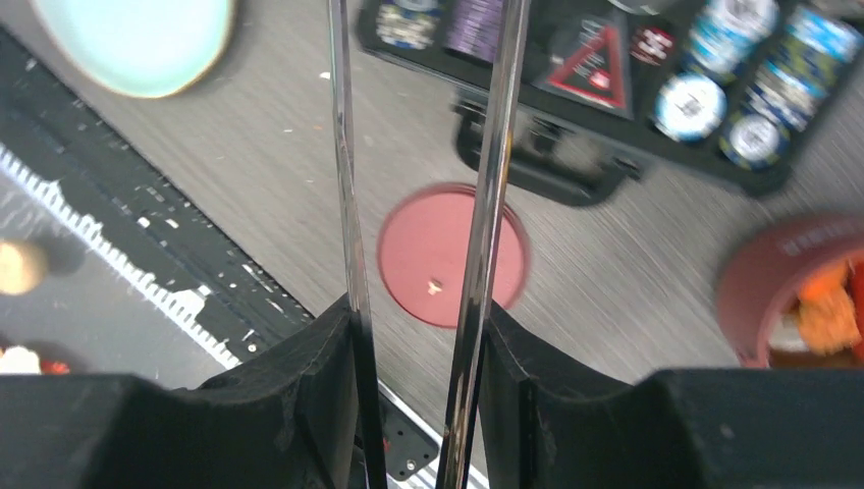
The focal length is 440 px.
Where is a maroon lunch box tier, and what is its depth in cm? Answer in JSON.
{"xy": [779, 295], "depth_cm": 29.3}
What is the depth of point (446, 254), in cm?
40.8
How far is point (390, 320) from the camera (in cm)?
45.3
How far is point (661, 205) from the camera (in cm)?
37.5
